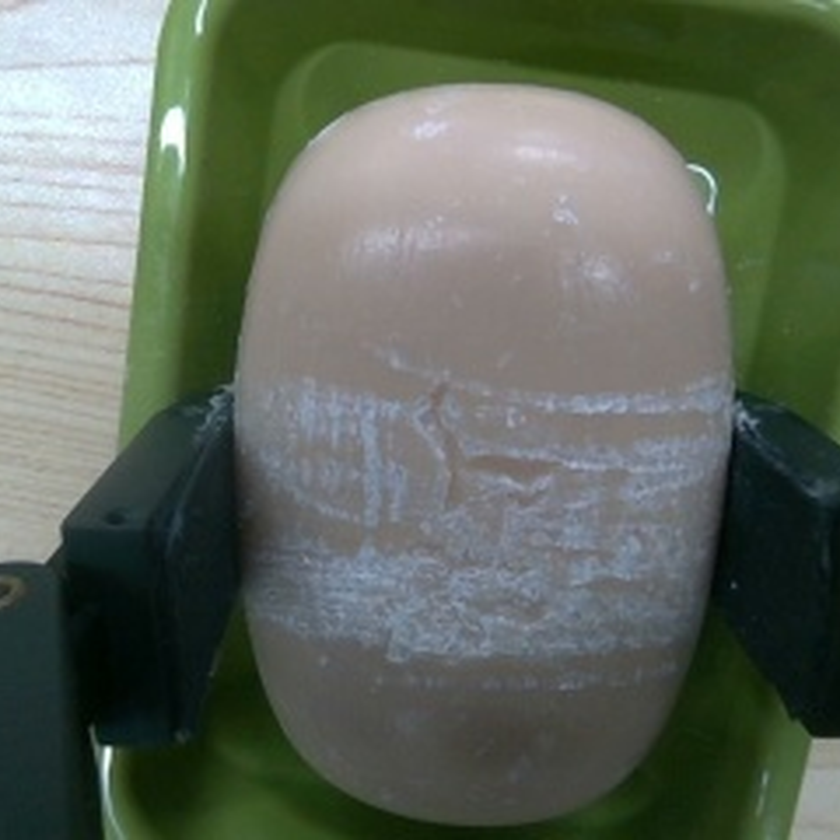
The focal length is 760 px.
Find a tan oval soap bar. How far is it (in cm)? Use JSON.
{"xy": [488, 379], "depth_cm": 7.0}
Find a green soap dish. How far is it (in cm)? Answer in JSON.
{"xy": [785, 85], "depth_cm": 9.7}
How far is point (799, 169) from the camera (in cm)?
10.3
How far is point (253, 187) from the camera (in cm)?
9.0
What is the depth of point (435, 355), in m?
0.07
